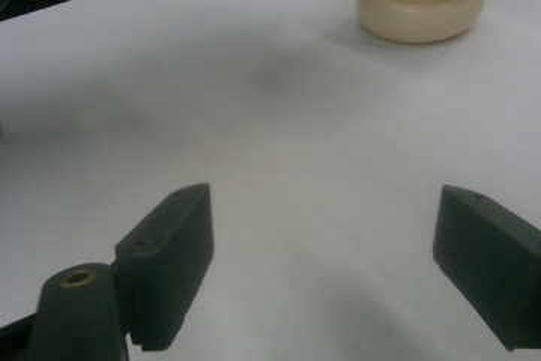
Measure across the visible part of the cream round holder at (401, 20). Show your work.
Physical span ~ 8.9 cm
Edge pixels: (361, 21), (474, 21)
Span in the image = 474 - 361 = 113 px
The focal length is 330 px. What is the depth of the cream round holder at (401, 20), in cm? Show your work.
Distance = focal length * physical span / span in the image = 330 * 8.9 / 113 = 26.0 cm
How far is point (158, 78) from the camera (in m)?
0.275
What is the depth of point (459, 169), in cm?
18.2
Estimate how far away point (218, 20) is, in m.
0.336
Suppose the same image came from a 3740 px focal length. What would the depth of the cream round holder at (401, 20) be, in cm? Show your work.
Distance = focal length * physical span / span in the image = 3740 * 8.9 / 113 = 294.6 cm
